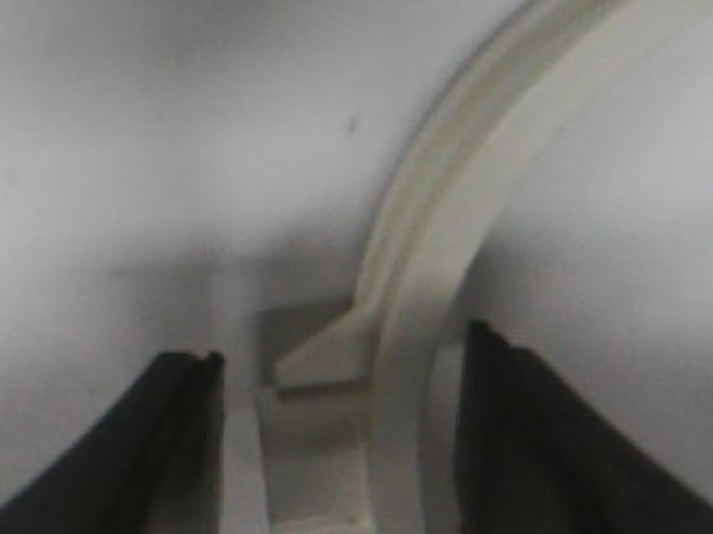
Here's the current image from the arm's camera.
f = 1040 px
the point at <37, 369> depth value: 13.3 cm
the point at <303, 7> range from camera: 12.8 cm
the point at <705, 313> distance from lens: 15.1 cm
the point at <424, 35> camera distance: 13.1 cm
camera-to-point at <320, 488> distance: 13.3 cm
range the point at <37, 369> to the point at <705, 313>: 9.2 cm
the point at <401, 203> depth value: 12.9 cm
